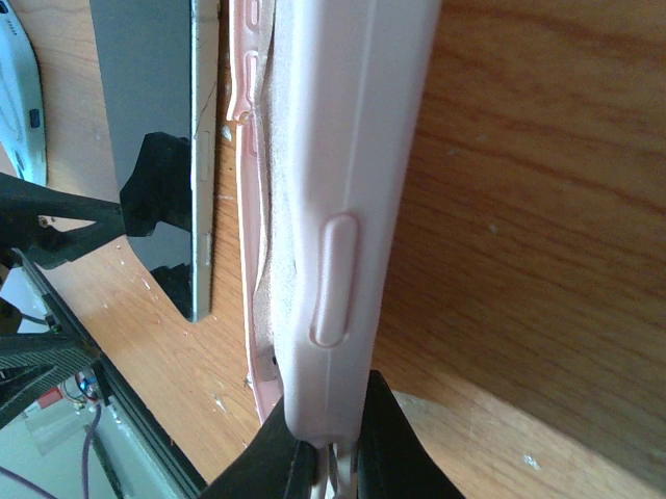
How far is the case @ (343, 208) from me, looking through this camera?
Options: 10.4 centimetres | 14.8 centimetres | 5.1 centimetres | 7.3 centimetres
5.1 centimetres
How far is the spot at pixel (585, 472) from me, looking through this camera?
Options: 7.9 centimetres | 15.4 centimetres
7.9 centimetres
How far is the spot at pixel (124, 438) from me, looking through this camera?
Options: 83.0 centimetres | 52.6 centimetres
52.6 centimetres
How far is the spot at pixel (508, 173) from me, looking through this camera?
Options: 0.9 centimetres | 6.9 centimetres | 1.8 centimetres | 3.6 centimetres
6.9 centimetres
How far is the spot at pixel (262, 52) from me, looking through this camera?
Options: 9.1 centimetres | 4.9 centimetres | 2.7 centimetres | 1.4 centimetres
9.1 centimetres
